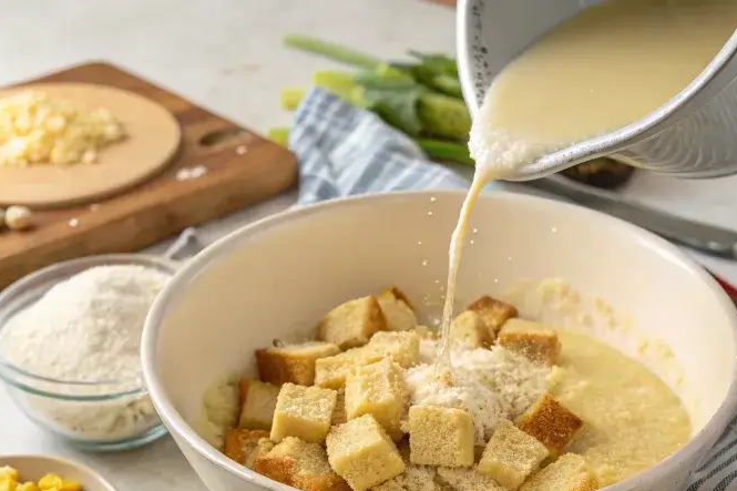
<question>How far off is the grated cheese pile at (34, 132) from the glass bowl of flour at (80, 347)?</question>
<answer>27.8 cm</answer>
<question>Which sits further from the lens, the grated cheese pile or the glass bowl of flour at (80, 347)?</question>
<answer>the grated cheese pile</answer>
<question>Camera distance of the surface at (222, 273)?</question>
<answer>80.2 cm</answer>
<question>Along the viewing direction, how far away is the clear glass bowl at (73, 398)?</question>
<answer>79.4 cm</answer>
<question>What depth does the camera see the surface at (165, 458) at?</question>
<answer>82.4 cm</answer>
